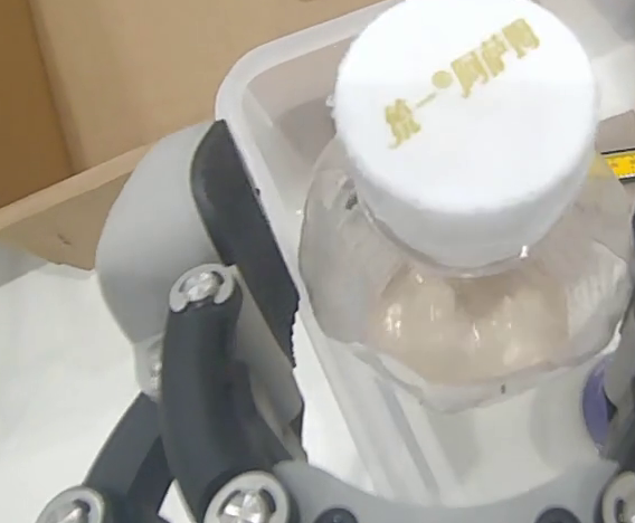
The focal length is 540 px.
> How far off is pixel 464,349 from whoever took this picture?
Around 10.2cm
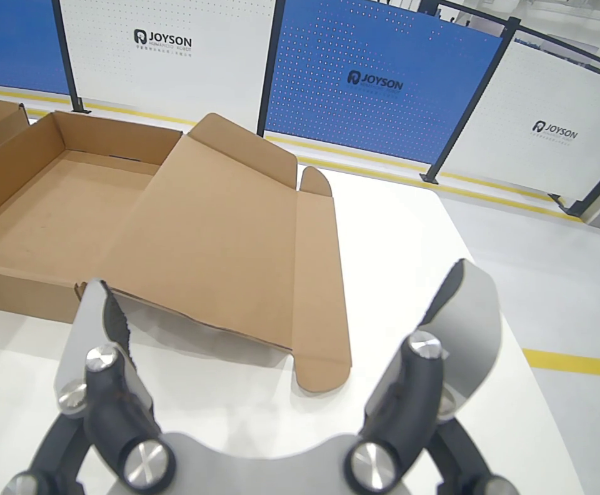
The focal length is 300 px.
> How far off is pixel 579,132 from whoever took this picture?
Around 234.1cm
